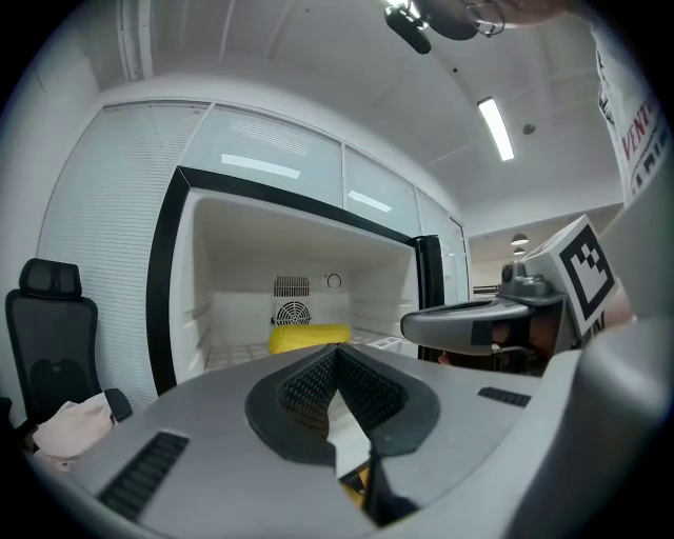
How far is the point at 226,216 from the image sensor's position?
0.457 feet

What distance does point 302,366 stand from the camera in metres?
0.075

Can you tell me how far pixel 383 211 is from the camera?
50.88 inches

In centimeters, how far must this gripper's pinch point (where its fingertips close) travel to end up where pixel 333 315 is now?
30.9

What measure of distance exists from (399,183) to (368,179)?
1.662ft

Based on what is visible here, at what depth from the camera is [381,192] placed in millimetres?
1322

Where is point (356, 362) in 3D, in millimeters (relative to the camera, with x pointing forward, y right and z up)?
(84, 11, -56)

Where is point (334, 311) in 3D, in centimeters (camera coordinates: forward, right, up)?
(41.4, -0.7, -11.6)

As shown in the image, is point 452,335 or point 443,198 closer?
point 452,335

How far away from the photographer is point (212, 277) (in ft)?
0.818

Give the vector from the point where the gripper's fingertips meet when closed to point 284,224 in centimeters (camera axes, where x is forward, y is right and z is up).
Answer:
(6.6, -6.8, 10.3)

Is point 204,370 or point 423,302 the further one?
point 423,302

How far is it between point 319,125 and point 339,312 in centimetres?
144.6

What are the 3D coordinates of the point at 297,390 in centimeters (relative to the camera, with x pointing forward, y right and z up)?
(6.6, -2.0, -6.1)

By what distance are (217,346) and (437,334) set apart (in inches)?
13.59

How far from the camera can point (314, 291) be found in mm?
388

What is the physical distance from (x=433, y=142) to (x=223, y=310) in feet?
10.238

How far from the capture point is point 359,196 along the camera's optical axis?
1158 millimetres

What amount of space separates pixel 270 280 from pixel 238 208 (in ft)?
0.706

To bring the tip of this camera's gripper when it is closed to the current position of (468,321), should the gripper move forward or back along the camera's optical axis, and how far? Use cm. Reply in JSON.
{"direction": "back", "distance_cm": 2.0}

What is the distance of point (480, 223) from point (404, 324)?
398.2 cm

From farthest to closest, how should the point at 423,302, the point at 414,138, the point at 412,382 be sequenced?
the point at 414,138
the point at 423,302
the point at 412,382

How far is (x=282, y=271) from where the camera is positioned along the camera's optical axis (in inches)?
13.57

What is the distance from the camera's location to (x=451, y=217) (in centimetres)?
240.6

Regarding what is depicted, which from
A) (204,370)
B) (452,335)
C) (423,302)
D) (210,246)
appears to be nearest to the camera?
(452,335)

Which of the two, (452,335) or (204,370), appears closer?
(452,335)

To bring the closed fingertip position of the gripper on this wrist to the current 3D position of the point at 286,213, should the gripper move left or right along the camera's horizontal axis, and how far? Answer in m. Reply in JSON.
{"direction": "left", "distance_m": 0.060}
